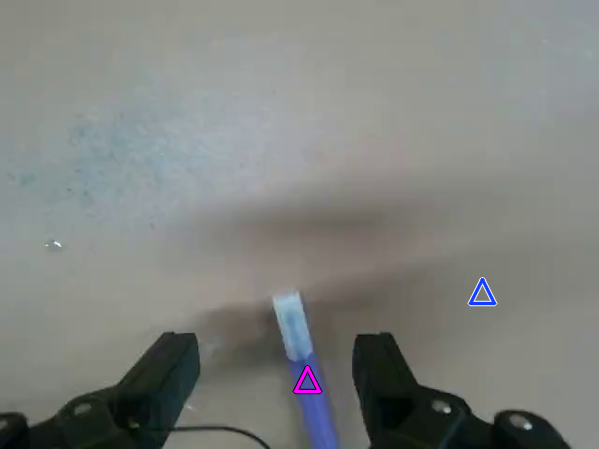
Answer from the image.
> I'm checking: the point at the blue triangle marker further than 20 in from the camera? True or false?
False
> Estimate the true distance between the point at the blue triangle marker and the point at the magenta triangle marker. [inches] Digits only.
4.5
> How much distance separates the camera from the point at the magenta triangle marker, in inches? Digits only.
8.2
